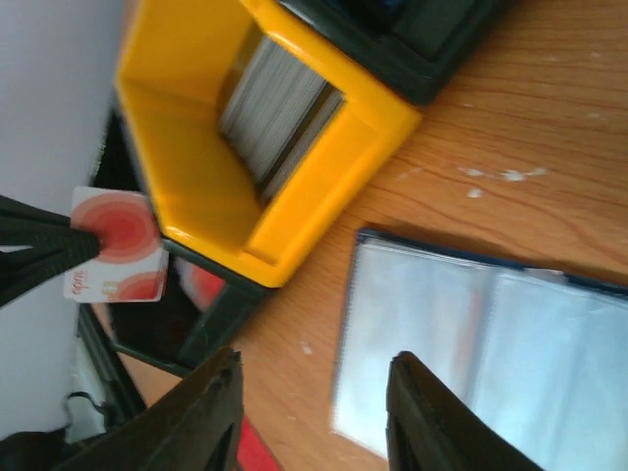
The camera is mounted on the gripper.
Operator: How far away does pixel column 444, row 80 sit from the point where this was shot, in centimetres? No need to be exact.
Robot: 14 centimetres
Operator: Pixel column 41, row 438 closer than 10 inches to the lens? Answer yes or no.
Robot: no
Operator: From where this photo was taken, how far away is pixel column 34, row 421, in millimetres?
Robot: 693 millimetres
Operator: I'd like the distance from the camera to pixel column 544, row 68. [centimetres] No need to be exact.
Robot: 14 centimetres
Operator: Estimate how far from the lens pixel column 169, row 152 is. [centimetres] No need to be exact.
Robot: 23 centimetres
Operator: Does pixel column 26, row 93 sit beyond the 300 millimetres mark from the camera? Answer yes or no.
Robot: yes
